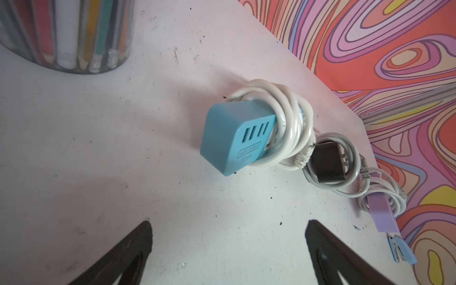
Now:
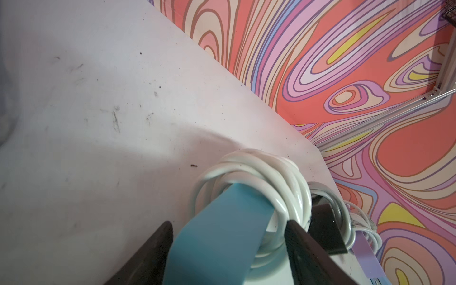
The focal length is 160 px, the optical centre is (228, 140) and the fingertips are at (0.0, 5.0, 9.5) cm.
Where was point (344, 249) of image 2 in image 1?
[341, 179]
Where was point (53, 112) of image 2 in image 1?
[144, 46]
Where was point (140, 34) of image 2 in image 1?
out of view
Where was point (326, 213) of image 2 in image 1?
[331, 148]
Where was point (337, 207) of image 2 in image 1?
[350, 153]
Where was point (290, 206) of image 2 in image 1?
[287, 115]
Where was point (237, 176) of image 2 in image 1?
[253, 94]
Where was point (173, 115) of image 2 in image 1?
[212, 58]
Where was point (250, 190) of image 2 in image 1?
[260, 103]
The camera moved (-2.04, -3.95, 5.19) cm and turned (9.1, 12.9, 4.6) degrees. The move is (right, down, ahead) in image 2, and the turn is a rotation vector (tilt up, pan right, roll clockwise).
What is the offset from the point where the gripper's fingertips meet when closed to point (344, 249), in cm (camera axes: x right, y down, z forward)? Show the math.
In image 1: (341, 179)
Lens distortion: small
With the camera's turn undone = (341, 179) rotated by (-9.1, -12.9, -4.6) degrees = (301, 193)
Shift in y = 193 - 249 = -56 px
Pixels from centre = 193 - 140 = 53 px
Depth = (focal length * move down - pixels from centre * move ahead) / shift = (160 * (-3.95) - 53 * 5.19) / (-56) = (-632 - 275.07) / (-56) = -907.07 / (-56) = 16.2 cm
Right of the camera ≈ 11.7 cm
Down from the camera ≈ 10.5 cm
From the fingertips = (right, down, depth) - fingertips = (11.7, 10.5, 16.2) - (0.0, 5.0, 9.5) = (11.7, 5.5, 6.7) cm
If I closed now, would that point be between the fingertips? no
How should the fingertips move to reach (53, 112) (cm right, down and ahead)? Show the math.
In image 1: (144, 46)
Lens distortion: small
With the camera's turn undone = (144, 46) rotated by (-9.1, -12.9, -4.6) degrees = (93, 74)
Shift in x = 93 - 53 = 40 px
Pixels from centre = 93 - 228 = -135 px
Depth = (focal length * move right - pixels from centre * move ahead) / shift = (160 * (-2.04) - (-135) * 5.19) / 40 = (-326.4 - (-700.65)) / 40 = 374.25 / 40 = 9.4 cm
Right of the camera = (x - centre x) * depth / focal length = (53 - 228) * 9.4 / 160 = -10.3 cm
Down from the camera = (y - centre y) * depth / focal length = (112 - 140) * 9.4 / 160 = -1.6 cm
From the fingertips = (right, down, depth) - fingertips = (-10.3, -1.6, 9.4) - (0.0, 5.0, 9.5) = (-10.3, -6.6, -0.1) cm
If I closed now, would that point be between the fingertips? no
